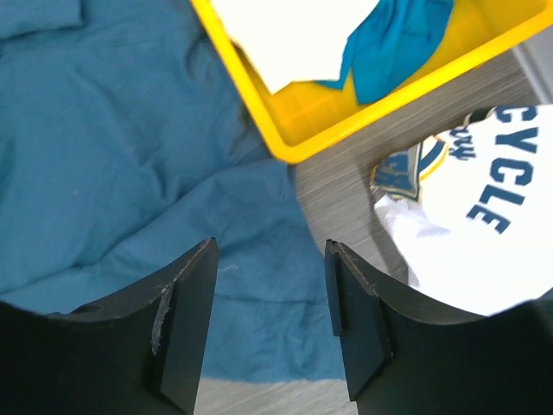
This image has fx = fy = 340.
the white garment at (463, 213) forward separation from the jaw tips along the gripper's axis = 8 cm
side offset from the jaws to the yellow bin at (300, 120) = right by 2 cm
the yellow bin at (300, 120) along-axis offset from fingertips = 19 cm
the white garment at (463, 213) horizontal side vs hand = right
